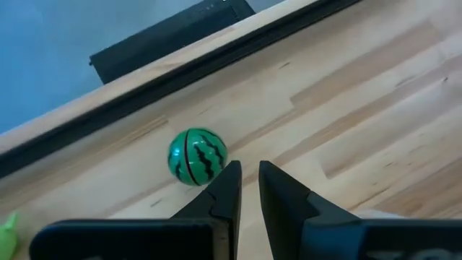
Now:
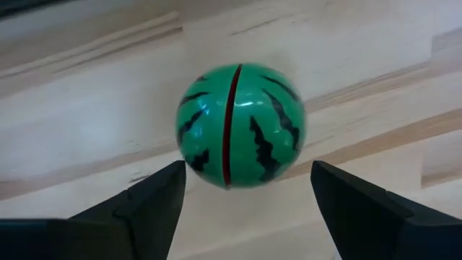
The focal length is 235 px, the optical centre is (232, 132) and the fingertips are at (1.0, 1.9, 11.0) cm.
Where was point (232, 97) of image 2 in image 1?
[186, 143]
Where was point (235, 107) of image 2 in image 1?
[187, 146]
